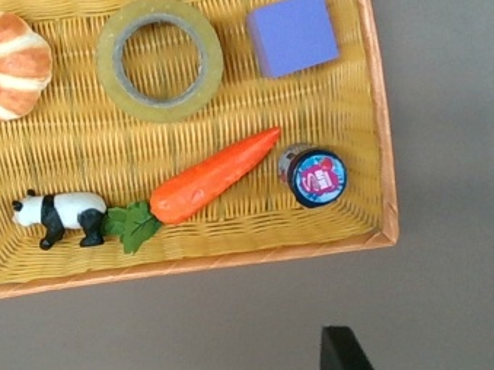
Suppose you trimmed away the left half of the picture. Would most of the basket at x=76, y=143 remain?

No

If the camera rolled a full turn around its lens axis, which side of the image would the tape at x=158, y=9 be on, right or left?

Left

